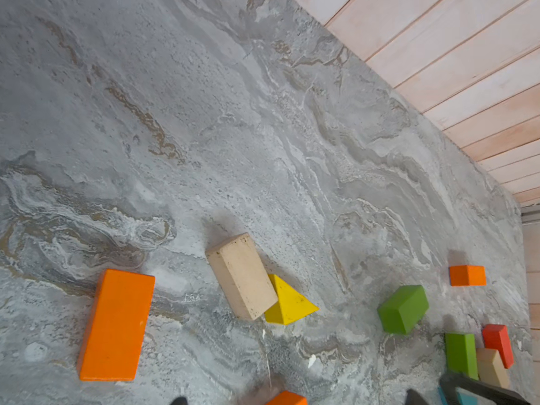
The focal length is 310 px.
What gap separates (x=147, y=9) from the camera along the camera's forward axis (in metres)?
0.28

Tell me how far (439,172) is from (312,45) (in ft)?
0.94

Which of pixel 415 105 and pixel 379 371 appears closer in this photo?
pixel 379 371

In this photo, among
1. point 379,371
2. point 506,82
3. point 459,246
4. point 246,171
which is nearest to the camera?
point 246,171

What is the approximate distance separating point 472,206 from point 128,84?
562mm

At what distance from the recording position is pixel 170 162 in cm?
25.9

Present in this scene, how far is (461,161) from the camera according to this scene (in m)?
0.55

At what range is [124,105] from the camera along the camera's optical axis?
0.25 m

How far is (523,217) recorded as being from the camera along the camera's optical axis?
0.71 meters

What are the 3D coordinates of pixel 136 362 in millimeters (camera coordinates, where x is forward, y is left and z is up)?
(191, 80, -91)

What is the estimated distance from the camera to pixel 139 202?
0.788ft

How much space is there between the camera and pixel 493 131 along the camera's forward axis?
0.52 metres

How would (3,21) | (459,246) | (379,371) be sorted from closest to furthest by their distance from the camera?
(3,21) < (379,371) < (459,246)

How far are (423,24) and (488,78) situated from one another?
138mm

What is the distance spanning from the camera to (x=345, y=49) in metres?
0.42

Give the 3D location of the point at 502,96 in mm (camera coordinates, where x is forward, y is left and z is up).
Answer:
(453, -348, 148)

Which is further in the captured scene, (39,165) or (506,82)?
(506,82)

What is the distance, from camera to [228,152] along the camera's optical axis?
0.947 feet

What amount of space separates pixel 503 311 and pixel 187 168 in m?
0.61

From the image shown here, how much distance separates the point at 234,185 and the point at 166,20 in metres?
0.14

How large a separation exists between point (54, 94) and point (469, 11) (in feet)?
1.38

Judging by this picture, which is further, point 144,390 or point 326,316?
point 326,316

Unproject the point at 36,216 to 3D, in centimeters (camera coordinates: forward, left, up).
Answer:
(20.6, 14.2, -0.9)
